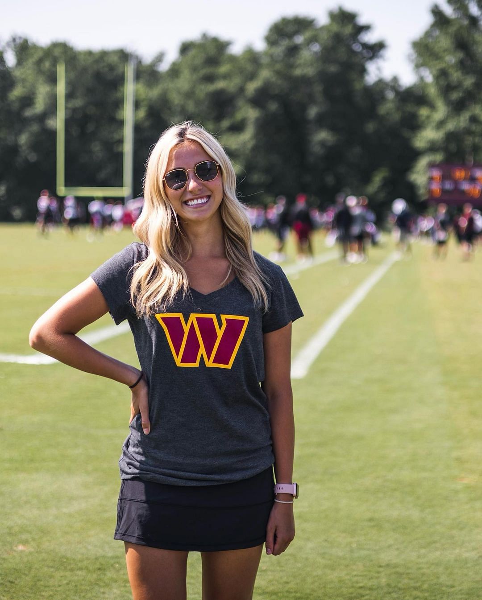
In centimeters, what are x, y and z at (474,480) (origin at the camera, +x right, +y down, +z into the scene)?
(135, 105, 531)

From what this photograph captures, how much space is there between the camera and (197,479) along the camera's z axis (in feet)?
8.14

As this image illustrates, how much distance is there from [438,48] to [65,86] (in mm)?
29122

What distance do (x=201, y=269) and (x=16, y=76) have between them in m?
50.3

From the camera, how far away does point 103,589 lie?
145 inches

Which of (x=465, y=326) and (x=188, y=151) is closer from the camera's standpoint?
(x=188, y=151)

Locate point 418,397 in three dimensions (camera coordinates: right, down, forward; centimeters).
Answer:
(150, 82, 772)

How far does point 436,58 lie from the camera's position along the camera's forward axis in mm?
74188

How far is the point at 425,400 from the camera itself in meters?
7.61

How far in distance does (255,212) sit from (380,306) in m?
48.6

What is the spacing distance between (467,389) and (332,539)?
4.04 m

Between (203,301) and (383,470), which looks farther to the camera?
(383,470)

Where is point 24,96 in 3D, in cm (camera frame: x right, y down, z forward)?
(-1454, -1373, 6162)

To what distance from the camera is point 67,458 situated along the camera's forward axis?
5543mm

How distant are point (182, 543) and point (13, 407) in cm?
464

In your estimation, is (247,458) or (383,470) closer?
(247,458)

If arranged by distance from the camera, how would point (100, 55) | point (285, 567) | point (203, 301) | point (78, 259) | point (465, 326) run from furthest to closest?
point (100, 55) → point (78, 259) → point (465, 326) → point (285, 567) → point (203, 301)

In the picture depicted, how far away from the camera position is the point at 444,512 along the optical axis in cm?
474

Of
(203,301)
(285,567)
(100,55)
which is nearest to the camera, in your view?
(203,301)

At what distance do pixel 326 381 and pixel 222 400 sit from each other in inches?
233

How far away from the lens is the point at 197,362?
8.09 ft

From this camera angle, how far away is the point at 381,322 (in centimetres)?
1305

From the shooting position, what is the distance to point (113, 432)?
622cm
